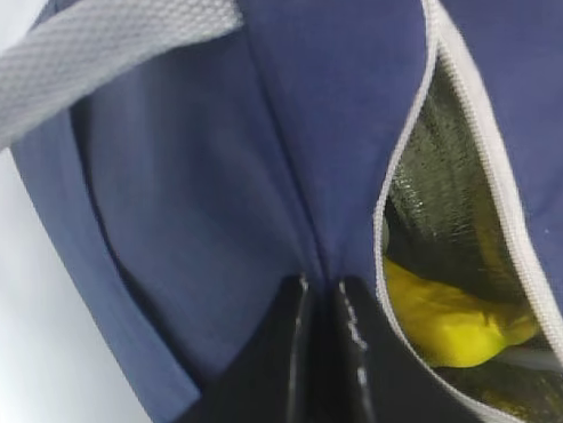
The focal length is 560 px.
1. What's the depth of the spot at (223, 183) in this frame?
Somewhere near 0.118 m.
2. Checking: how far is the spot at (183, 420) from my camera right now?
I'd say 0.072 m.
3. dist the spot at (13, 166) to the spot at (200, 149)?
They're about 0.182 m apart.
